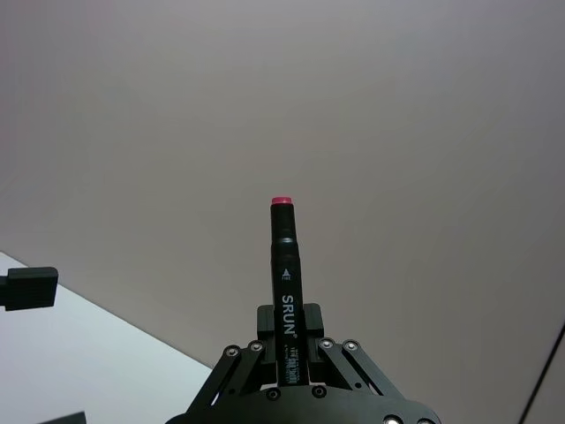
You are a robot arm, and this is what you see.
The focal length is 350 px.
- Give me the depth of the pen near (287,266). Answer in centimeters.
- about 15.3 centimeters
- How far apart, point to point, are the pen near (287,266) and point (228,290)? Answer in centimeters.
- about 41.1 centimeters
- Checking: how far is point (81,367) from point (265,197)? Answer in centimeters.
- about 33.5 centimeters
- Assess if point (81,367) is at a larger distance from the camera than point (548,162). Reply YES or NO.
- YES
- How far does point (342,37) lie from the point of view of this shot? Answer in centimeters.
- about 42.4 centimeters
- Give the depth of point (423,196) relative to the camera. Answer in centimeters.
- about 43.4 centimeters
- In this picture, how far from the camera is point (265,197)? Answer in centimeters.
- about 48.4 centimeters
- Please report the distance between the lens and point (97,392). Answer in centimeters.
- about 43.0 centimeters
